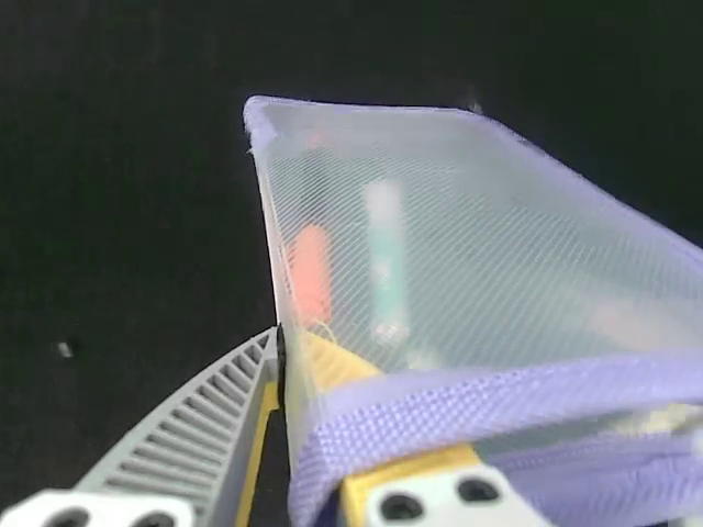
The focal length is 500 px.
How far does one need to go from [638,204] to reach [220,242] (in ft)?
0.764

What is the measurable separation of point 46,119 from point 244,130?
0.097 metres

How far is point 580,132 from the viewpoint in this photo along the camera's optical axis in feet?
0.916

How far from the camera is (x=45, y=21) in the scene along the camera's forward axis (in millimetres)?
250

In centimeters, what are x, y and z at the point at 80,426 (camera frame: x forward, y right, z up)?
(25.5, -13.1, -8.6)

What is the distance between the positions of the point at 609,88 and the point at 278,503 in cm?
29.0

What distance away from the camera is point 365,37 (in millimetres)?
266

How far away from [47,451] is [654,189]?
0.354 m

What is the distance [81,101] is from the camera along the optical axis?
9.92 inches

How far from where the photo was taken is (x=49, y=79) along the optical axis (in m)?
0.250

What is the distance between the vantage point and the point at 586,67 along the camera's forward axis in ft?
0.915

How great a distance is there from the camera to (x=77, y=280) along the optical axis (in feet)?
0.831

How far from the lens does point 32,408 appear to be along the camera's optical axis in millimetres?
252

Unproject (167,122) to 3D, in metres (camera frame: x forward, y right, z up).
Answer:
(0.256, -0.088, 0.069)

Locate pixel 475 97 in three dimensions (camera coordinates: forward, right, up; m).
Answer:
(0.273, 0.074, 0.087)

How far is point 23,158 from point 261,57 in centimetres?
13.0

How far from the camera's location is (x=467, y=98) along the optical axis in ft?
0.895

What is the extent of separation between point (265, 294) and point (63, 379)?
0.358 feet
